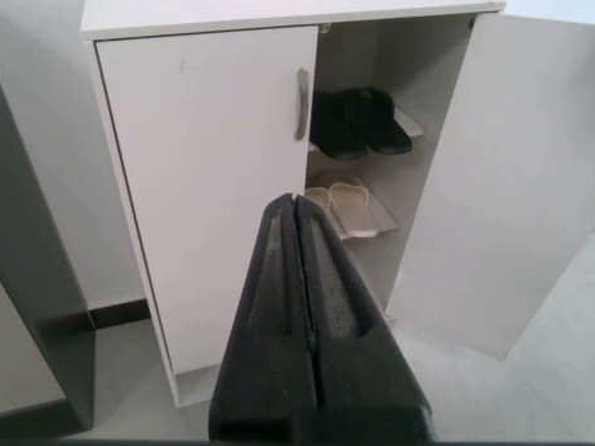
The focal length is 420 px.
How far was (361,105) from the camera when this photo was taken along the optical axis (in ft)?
2.06

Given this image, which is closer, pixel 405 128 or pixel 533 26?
pixel 533 26

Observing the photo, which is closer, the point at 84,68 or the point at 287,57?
the point at 287,57

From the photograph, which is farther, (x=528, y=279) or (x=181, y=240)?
(x=528, y=279)

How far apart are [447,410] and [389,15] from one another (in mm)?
719

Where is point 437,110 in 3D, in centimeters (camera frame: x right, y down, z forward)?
(19.1, -15.5, 59.3)

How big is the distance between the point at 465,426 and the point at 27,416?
0.78 metres

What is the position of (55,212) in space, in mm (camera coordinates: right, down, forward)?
(-428, -19, 699)

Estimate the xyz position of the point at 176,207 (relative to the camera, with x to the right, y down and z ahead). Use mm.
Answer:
(-145, -19, 488)

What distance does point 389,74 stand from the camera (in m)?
0.70

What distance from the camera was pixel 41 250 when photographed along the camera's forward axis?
0.62 meters

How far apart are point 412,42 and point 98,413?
2.742 ft

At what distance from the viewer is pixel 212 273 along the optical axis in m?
0.58

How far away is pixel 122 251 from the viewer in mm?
799

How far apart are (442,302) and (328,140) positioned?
374 mm

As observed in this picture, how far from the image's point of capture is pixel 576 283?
1105 mm

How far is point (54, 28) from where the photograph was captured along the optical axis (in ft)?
1.79

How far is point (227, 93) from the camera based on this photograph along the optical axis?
425 millimetres

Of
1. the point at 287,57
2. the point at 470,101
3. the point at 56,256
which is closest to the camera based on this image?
the point at 287,57

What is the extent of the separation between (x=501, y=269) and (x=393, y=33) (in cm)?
40.7

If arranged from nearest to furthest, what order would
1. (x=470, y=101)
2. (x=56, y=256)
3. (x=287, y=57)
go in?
(x=287, y=57) < (x=470, y=101) < (x=56, y=256)

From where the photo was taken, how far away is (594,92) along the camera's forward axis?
50.3 centimetres

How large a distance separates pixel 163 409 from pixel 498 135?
72.6 cm
